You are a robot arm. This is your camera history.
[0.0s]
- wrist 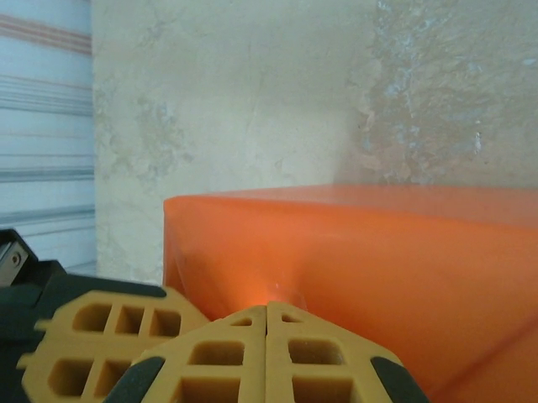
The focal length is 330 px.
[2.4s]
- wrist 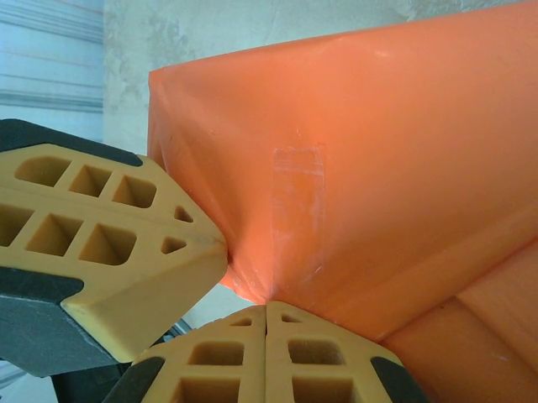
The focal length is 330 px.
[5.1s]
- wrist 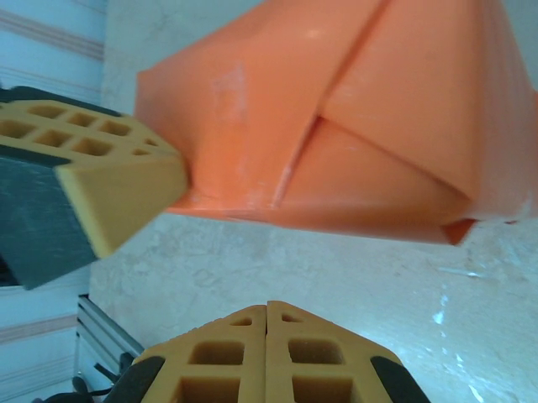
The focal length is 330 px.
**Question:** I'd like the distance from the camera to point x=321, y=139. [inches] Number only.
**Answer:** 3.3

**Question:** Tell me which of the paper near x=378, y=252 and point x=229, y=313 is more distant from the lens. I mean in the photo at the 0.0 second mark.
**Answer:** point x=229, y=313

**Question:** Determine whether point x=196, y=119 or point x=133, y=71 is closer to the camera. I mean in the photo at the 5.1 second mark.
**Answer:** point x=196, y=119

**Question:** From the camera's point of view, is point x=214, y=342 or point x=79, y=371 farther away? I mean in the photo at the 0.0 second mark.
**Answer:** point x=79, y=371

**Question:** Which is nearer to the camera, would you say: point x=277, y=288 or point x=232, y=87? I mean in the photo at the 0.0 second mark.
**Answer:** point x=277, y=288

